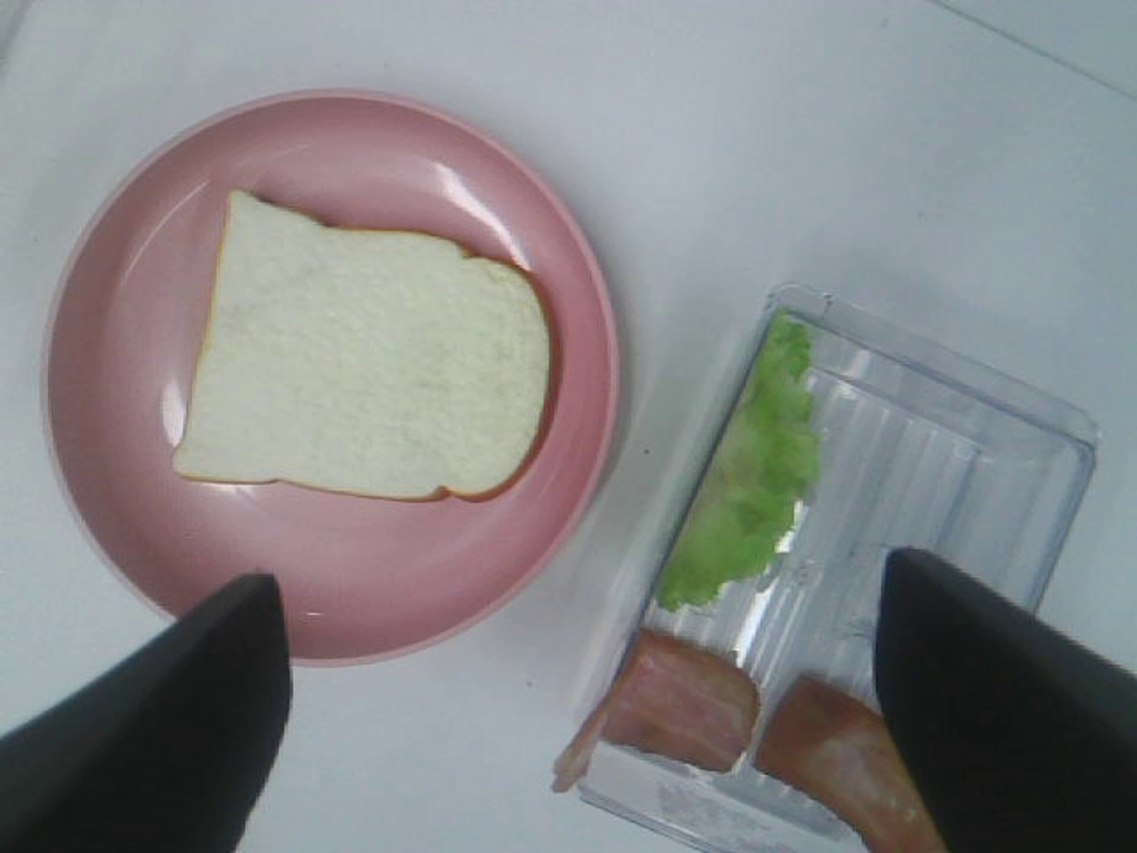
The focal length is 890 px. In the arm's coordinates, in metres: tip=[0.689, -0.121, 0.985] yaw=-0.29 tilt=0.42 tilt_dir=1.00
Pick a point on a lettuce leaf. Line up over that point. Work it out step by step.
Lettuce leaf: at (764, 462)
Spot straight below the gripper: (484, 497)
Gap right in the picture ≈ 0.085 m
Gap up in the picture ≈ 0.015 m
Picture right, in the arm's axes = (cos(yaw), sin(yaw)) = (cos(-0.29), sin(-0.29)) = (0.958, -0.286)
Picture up, in the arm's axes = (-sin(yaw), cos(yaw)) = (0.286, 0.958)
Move = gap right × picture right + gap up × picture up = 0.085 × (0.958, -0.286) + 0.015 × (0.286, 0.958) = (0.086, -0.010) m
Goal = tip + move = (0.689, -0.121) + (0.086, -0.010) = (0.775, -0.131) m
Length of the move = √(0.086² + (-0.010)²) = 0.087 m
Lined up before the move (within 0.02 m)? 0.087 ≥ 0.02, so no
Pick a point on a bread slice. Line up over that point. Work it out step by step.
Bread slice: at (373, 363)
Spot straight below the gripper: (484, 497)
Gap right in the picture ≈ -0.041 m
Gap up in the picture ≈ 0.050 m
Picture right, in the arm's axes = (cos(yaw), sin(yaw)) = (cos(-0.29), sin(-0.29)) = (0.958, -0.286)
Picture up, in the arm's axes = (-sin(yaw), cos(yaw)) = (0.286, 0.958)
Move = gap right × picture right + gap up × picture up = -0.041 × (0.958, -0.286) + 0.050 × (0.286, 0.958) = (-0.025, 0.060) m
Goal = tip + move = (0.689, -0.121) + (-0.025, 0.060) = (0.664, -0.061) m
Length of the move = √((-0.025)² + 0.060²) = 0.065 m
Lined up before the move (within 0.02 m)? 0.065 ≥ 0.02, so no
